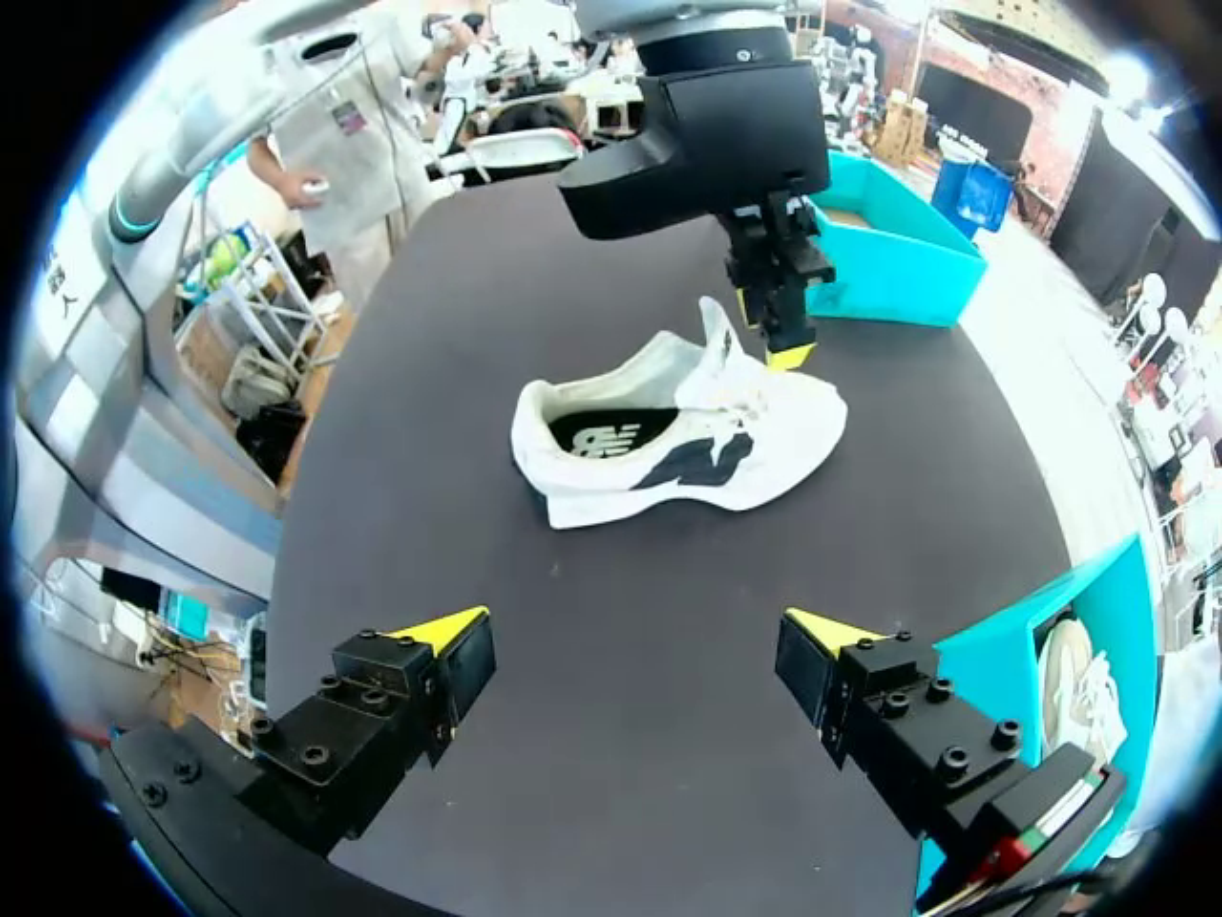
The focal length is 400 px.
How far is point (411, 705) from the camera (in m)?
0.060
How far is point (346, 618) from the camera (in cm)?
29.0
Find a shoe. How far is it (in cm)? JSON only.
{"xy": [678, 440], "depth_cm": 26.9}
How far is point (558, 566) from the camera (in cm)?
31.8
